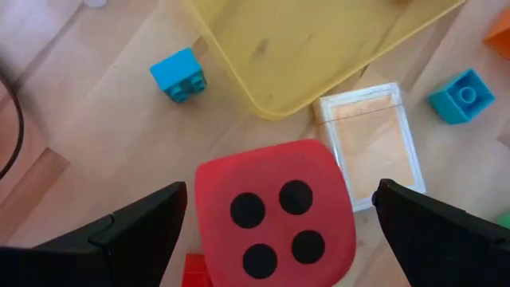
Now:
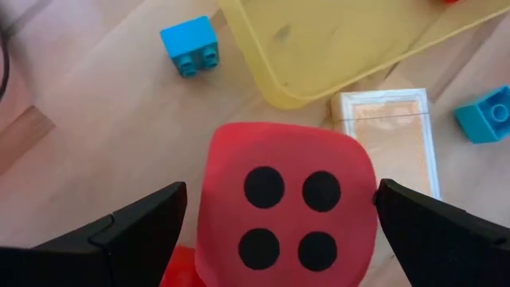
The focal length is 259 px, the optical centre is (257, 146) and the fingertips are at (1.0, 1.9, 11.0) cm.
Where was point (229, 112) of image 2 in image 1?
[221, 128]
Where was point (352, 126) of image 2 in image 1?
[334, 126]
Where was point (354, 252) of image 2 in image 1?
[338, 240]
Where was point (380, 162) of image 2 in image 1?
[364, 154]
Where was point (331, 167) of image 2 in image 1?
[300, 175]
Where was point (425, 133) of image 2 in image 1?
[402, 123]
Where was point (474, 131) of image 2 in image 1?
[447, 113]
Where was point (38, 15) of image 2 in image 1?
[41, 66]
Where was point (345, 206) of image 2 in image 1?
[320, 203]
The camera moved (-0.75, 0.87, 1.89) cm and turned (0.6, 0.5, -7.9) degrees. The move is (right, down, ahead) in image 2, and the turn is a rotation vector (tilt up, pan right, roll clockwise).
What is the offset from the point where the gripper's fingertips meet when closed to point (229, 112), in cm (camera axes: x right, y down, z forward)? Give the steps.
In image 1: (221, 128)
Lens distortion: small
With the camera's turn undone = (221, 128) rotated by (-0.6, -0.5, 7.9) degrees = (221, 126)
Shift in y = 126 - 112 = 14 px
Pixels from centre = 126 - 146 = -20 px
Depth = (focal length * move down - pixels from centre * move ahead) / shift = (259 * 0.87 - (-20) * 1.89) / 14 = (225.33 - (-37.8)) / 14 = 263.13 / 14 = 18.8 cm
Right of the camera = (x - centre x) * depth / focal length = (229 - 257) * 18.8 / 259 = -2.0 cm
Down from the camera = (y - centre y) * depth / focal length = (112 - 146) * 18.8 / 259 = -2.5 cm
From the fingertips = (right, down, depth) - fingertips = (-2.0, -2.5, 18.8) - (1.0, 1.9, 11.0) = (-3.0, -4.4, 7.8) cm
Would the fingertips close on that exact spot? no
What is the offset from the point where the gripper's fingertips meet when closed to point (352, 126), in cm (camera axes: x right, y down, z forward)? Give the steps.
In image 1: (334, 126)
Lens distortion: small
With the camera's turn undone = (334, 126) rotated by (-0.6, -0.5, 7.9) degrees = (333, 139)
Shift in x = 333 - 352 = -19 px
Pixels from centre = 333 - 257 = 76 px
Depth = (focal length * move right - pixels from centre * move ahead) / shift = (259 * (-0.75) - 76 * 1.89) / (-19) = (-194.25 - 143.64) / (-19) = -337.89 / (-19) = 17.8 cm
Right of the camera = (x - centre x) * depth / focal length = (352 - 257) * 17.8 / 259 = 6.5 cm
Down from the camera = (y - centre y) * depth / focal length = (126 - 146) * 17.8 / 259 = -1.4 cm
From the fingertips = (right, down, depth) - fingertips = (6.5, -1.4, 17.8) - (1.0, 1.9, 11.0) = (5.5, -3.3, 6.8) cm
Would the fingertips close on that exact spot? no
